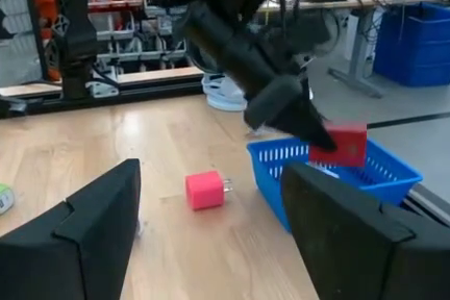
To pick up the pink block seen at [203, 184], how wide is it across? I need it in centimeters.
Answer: roughly 4.2 cm
